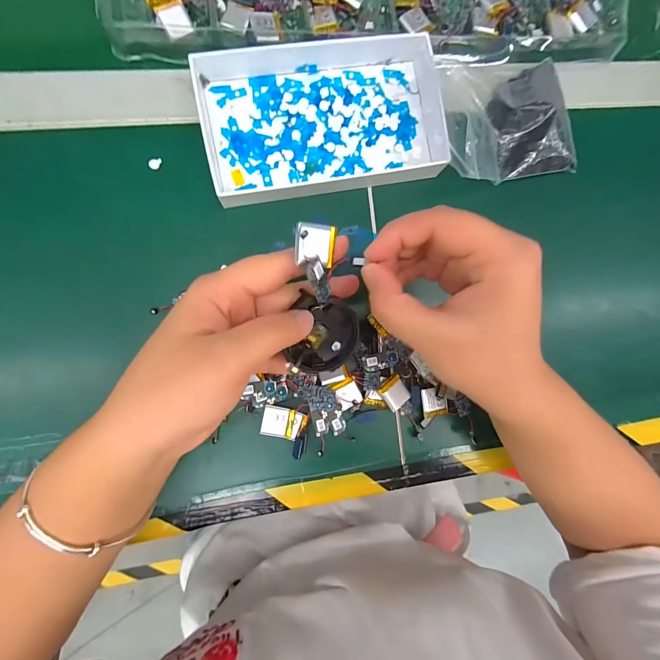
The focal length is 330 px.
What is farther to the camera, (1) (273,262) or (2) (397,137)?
(2) (397,137)

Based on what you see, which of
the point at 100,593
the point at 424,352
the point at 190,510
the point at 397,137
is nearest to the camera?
the point at 424,352

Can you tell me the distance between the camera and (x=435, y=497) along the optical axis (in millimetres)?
412

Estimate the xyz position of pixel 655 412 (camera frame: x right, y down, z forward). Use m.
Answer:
(0.290, 0.074, 0.297)

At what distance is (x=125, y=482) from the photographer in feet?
0.516

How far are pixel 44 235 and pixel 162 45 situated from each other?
1.642 feet

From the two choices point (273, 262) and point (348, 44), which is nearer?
point (273, 262)

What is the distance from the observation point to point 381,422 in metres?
0.263

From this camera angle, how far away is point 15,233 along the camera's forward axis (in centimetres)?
54.0

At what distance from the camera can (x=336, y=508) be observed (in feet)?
1.118

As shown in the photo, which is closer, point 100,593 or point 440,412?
point 440,412

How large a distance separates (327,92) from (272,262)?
0.576 feet

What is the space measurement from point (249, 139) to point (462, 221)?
0.613 ft

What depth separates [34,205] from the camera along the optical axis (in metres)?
0.541

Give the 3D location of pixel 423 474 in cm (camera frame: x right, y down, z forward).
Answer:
(7.5, 11.5, 26.5)

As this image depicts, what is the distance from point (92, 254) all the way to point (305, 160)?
605 millimetres

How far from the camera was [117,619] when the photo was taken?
0.891 m

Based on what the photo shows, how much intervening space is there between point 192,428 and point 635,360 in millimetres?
385

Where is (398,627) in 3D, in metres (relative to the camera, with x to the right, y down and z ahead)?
(0.040, 0.173, 0.193)

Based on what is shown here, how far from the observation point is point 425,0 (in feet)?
0.898

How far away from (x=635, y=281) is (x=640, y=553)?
0.230 meters

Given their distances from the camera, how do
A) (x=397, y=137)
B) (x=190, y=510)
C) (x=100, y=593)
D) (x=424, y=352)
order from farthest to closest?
(x=100, y=593) > (x=397, y=137) > (x=190, y=510) > (x=424, y=352)

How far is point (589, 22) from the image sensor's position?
0.285m
